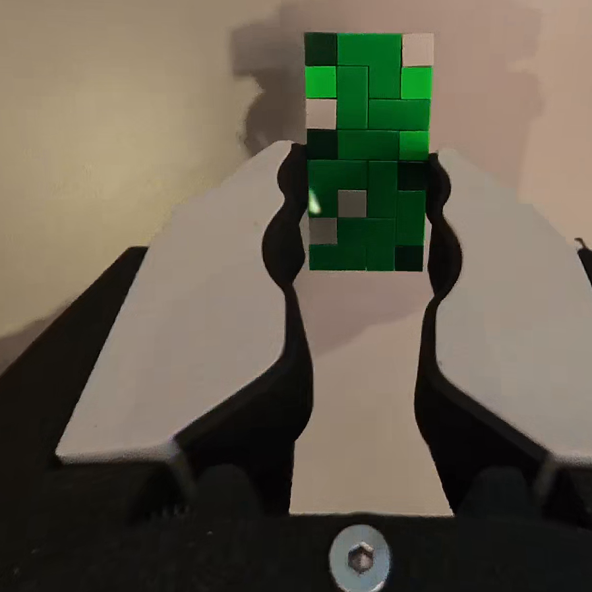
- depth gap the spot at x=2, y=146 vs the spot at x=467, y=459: 0.101 m.
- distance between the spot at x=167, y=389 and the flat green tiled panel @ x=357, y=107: 0.085 m.
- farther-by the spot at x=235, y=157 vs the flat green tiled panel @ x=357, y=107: 0.056 m.
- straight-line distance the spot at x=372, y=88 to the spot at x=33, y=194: 0.122 m.
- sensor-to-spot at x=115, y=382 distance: 0.077 m.
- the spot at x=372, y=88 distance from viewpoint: 0.124 m.
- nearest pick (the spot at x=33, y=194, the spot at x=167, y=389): The spot at x=167, y=389.
